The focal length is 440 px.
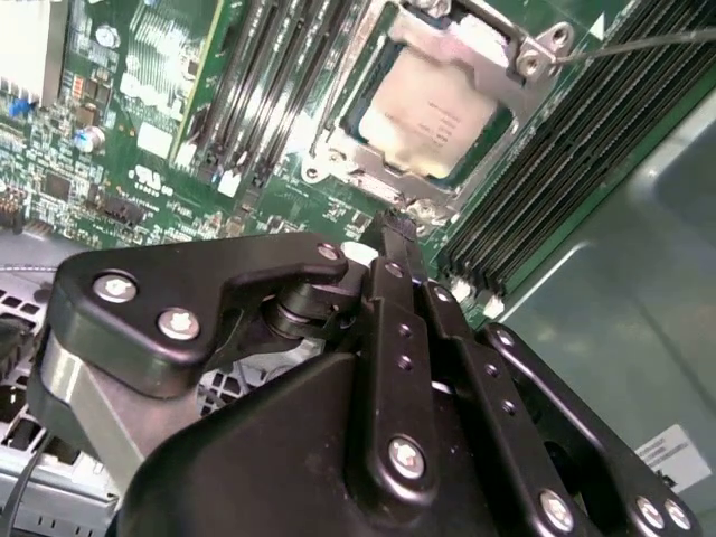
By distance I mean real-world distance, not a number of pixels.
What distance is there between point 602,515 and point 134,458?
0.083 metres

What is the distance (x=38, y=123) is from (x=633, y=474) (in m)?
0.242

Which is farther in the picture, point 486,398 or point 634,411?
point 634,411

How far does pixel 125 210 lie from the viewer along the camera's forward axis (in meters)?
0.206

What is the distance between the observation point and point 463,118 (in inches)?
6.74

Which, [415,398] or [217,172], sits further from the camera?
[217,172]

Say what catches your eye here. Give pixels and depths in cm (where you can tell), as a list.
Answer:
- cpu cover [492, 45]: 15.1 cm
- thin wire lever [638, 43]

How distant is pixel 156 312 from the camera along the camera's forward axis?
0.229ft

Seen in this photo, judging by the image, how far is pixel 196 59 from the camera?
171 millimetres

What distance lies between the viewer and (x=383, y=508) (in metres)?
0.059

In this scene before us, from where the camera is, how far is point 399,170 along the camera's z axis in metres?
0.187

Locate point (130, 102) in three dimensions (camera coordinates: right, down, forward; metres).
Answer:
(-0.094, -0.068, 0.182)

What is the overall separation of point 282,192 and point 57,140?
10.1 centimetres

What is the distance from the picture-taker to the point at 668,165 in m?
0.179

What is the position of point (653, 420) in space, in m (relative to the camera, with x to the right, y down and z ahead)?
(0.093, 0.048, 0.137)

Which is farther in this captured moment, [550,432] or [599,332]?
[599,332]

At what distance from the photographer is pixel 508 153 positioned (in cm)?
18.6

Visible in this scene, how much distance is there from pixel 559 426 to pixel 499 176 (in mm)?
119
